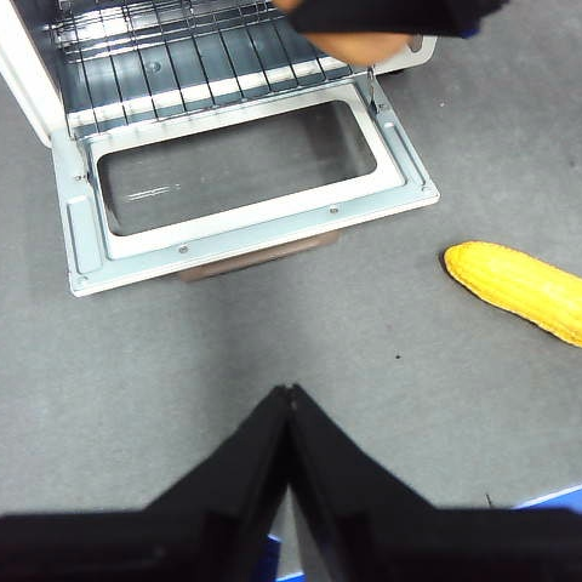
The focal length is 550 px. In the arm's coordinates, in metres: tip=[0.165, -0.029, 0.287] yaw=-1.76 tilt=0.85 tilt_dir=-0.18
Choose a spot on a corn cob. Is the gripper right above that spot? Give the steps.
Corn cob: pixel (564, 303)
Spot straight below the gripper: (296, 532)
Offset right in the image ≈ 0.197 m
Offset up in the image ≈ 0.149 m
Image right, in the arm's axes = (cos(yaw), sin(yaw)) = (cos(-1.76), sin(-1.76)) = (-0.188, -0.982)
Image up, in the arm's axes = (-sin(yaw), cos(yaw)) = (0.982, -0.188)
Move = offset right × image right + offset up × image up = 0.197 × (-0.188, -0.982) + 0.149 × (0.982, -0.188) = (0.109, -0.221) m
Target = tip + move = (0.165, -0.029) + (0.109, -0.221) = (0.274, -0.250) m
Length of the move = √(0.109² + (-0.221)²) = 0.246 m
Lined up (within 0.02 m)? 0.246 ≥ 0.02, so no
